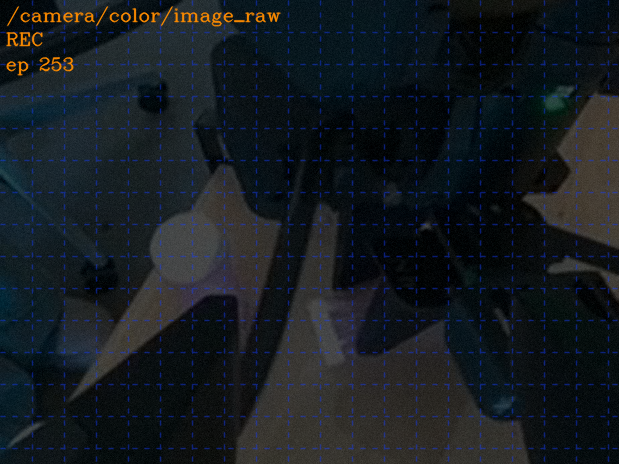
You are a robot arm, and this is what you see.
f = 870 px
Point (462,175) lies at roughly 261 mm from the camera.
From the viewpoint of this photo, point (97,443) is 67 mm away.
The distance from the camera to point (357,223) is 319 mm.
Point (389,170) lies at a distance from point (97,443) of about 191 mm.
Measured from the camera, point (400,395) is 343 mm away.
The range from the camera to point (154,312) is 375 mm.
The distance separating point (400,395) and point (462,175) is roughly 116 mm.
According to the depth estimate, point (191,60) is 1752 mm from the camera.
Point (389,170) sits 251 mm from the camera.
